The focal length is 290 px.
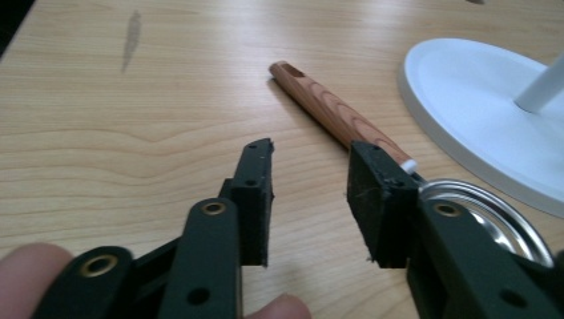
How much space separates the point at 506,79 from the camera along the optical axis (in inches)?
10.31

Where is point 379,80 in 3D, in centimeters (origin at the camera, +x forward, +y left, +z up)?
(24.2, -8.2, 6.7)

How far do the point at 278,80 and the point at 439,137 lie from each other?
0.391ft

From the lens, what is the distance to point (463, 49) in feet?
0.94

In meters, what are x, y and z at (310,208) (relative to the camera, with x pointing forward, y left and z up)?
(0.151, -0.015, -0.025)

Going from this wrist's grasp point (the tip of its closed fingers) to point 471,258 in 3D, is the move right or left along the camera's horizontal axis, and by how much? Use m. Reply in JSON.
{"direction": "right", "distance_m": 0.027}

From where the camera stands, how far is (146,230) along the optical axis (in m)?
0.13

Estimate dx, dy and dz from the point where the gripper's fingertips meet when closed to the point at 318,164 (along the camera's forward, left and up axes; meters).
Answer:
(0.057, -0.012, 0.005)

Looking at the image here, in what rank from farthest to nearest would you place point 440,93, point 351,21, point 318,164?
point 351,21 → point 440,93 → point 318,164

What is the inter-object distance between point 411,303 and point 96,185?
15.6 cm

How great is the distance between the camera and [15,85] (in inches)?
6.73

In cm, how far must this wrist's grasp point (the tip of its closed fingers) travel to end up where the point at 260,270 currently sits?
4.7

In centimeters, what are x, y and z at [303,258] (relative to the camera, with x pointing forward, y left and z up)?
(13.3, -1.0, -4.5)

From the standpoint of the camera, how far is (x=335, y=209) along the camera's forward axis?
15.2 centimetres

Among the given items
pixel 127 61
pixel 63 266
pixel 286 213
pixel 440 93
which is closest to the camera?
pixel 63 266

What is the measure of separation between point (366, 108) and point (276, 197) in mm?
108

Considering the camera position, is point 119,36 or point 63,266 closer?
point 63,266

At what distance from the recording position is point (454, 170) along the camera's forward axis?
0.612 ft

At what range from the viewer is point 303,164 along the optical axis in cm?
16.9

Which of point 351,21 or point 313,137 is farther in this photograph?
point 351,21

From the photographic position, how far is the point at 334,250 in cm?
13.8

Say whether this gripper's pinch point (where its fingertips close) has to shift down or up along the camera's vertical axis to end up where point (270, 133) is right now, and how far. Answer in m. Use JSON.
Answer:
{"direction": "up", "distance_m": 0.024}

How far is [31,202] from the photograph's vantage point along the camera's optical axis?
12.8 centimetres

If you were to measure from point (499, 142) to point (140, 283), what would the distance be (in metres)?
0.23

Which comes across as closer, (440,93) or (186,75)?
(186,75)

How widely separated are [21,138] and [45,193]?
40mm

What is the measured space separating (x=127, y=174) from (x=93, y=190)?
16mm
